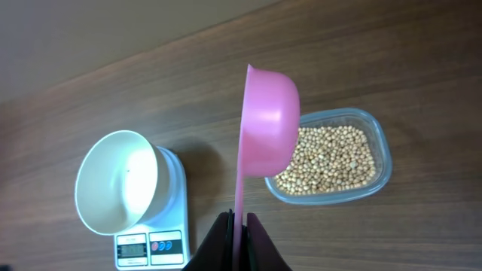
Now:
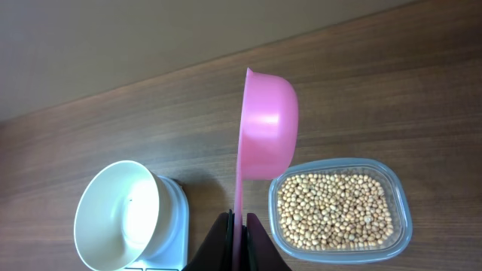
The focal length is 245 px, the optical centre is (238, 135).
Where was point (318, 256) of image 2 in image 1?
[310, 198]
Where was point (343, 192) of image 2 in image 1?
[330, 142]
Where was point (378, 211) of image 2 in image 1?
[362, 156]
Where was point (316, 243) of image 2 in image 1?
[307, 188]
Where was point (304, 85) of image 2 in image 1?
[290, 49]
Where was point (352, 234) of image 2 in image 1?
[339, 179]
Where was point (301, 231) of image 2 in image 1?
[293, 179]
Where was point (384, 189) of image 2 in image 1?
[367, 136]
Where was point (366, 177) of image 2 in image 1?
[350, 127]
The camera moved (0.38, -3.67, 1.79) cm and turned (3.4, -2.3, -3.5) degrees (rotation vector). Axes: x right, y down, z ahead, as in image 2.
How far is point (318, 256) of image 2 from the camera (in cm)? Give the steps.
In image 1: (310, 198)
Lens distortion: small
Without the rotation = (310, 198) rotated by (-3.4, 2.3, 3.5) degrees = (318, 219)
Parallax in y = 219 − 256 = -37 px
Pixels from centre = 219 − 135 = 84 px
Depth = (focal length × move down − pixels from centre × move ahead) / parallax = (245 × (-3.67) − 84 × 1.79) / (-37) = (-899.15 − 150.36) / (-37) = -1049.51 / (-37) = 28.4 cm
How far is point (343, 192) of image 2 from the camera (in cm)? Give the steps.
In image 1: (330, 142)
Lens distortion: small
Without the rotation = (330, 142) rotated by (-3.4, 2.3, 3.5) degrees = (341, 163)
Parallax in y = 163 − 192 = -29 px
Pixels from centre = 163 − 135 = 28 px
Depth = (focal length × move down − pixels from centre × move ahead) / parallax = (245 × (-3.67) − 28 × 1.79) / (-29) = (-899.15 − 50.12) / (-29) = -949.27 / (-29) = 32.7 cm
